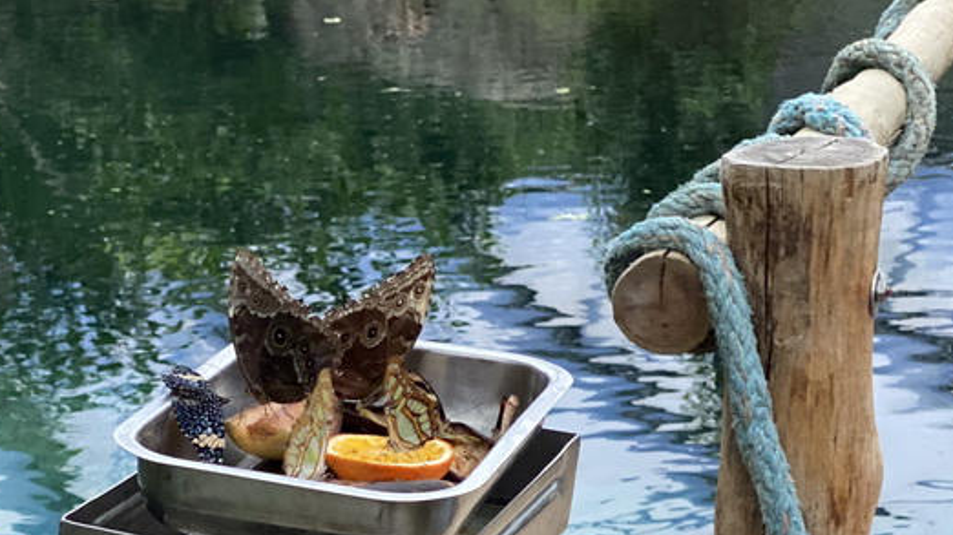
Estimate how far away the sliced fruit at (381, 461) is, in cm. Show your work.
Edge pixels: (324, 457), (453, 461)
True size ≈ 8.3 cm
Size in the image = √((453 - 324)² + (461 - 457)²) = 129 px
Focal length ≈ 1940 px
Depth = focal length · true size / size in the image = 1940 · 8.3 / 129 = 124.8 cm
